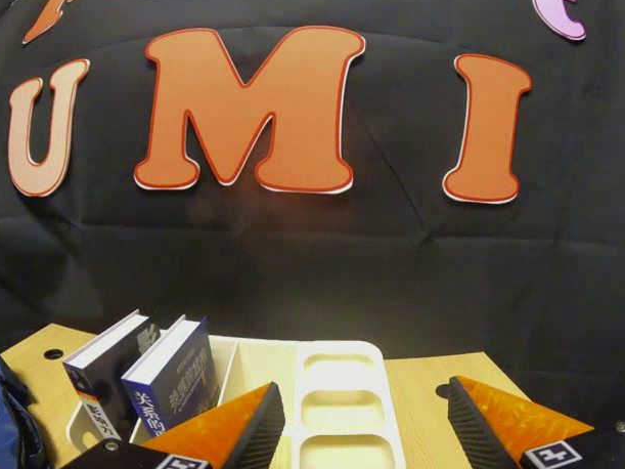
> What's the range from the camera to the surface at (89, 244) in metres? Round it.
Approximately 0.52 m.
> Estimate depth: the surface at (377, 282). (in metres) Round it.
Approximately 0.51 m.
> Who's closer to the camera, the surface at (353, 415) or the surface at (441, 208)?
The surface at (353, 415).
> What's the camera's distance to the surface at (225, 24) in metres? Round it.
Approximately 0.39 m.
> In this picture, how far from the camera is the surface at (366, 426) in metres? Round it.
Approximately 0.26 m.
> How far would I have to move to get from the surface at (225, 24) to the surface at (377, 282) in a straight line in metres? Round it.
Approximately 0.53 m.
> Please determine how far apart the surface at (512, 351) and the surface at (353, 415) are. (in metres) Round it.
Approximately 0.47 m.
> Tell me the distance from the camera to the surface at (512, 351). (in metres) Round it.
Approximately 0.55 m.
